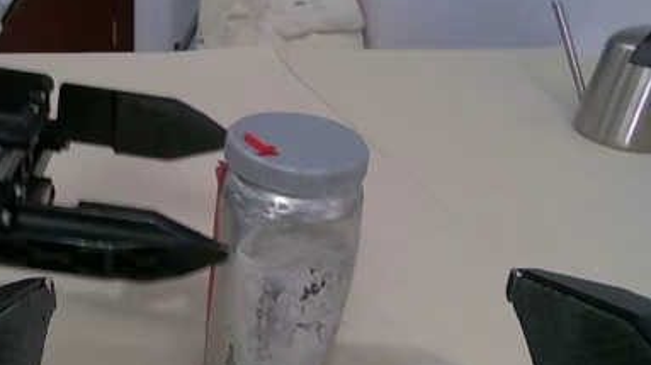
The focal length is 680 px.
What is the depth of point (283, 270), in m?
0.239
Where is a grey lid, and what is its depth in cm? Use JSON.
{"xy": [322, 158], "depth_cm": 22.7}
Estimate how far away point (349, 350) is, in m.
0.307
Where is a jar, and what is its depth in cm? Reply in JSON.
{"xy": [288, 218], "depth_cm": 22.6}
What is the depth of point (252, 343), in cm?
25.3
